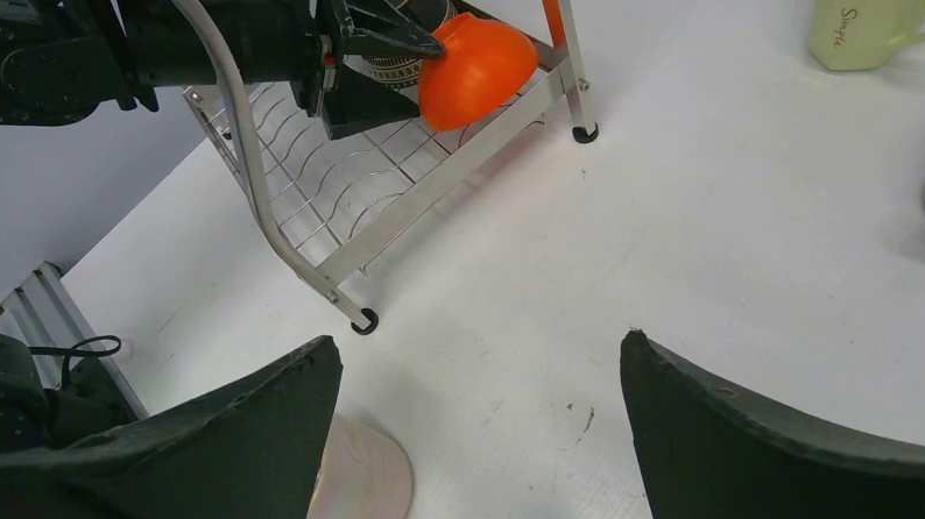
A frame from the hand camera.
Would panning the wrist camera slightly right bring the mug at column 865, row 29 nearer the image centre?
yes
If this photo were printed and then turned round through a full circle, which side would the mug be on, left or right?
right
